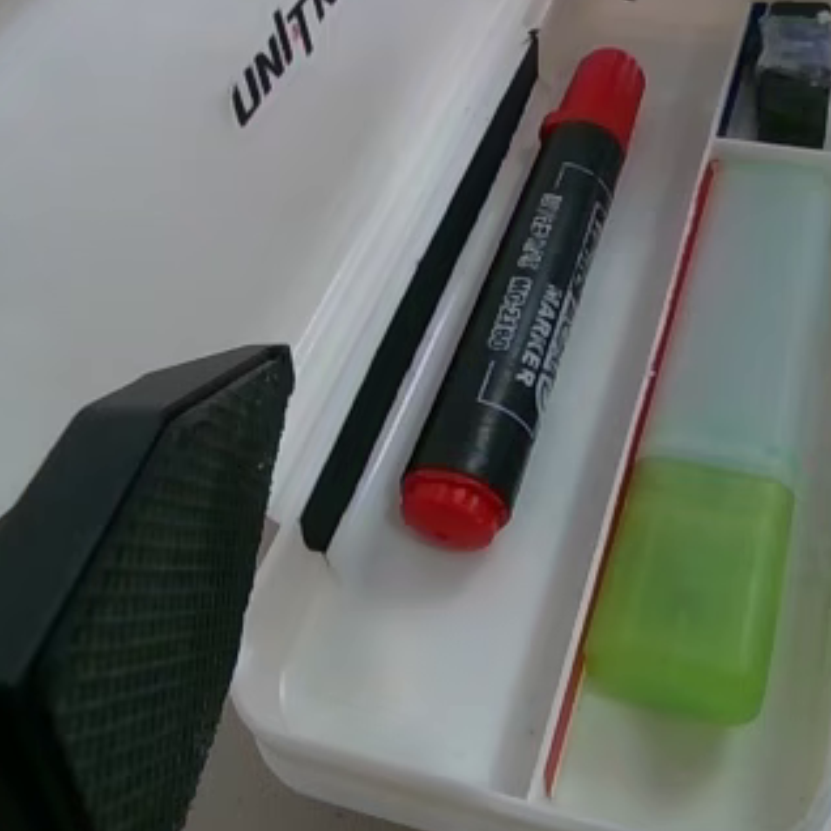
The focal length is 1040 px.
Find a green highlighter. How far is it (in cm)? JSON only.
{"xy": [717, 476], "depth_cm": 17.3}
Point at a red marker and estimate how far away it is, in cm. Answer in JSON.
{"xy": [523, 299], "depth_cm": 19.0}
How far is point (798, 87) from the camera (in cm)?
23.1
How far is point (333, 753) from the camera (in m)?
0.14
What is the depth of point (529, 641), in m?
0.16
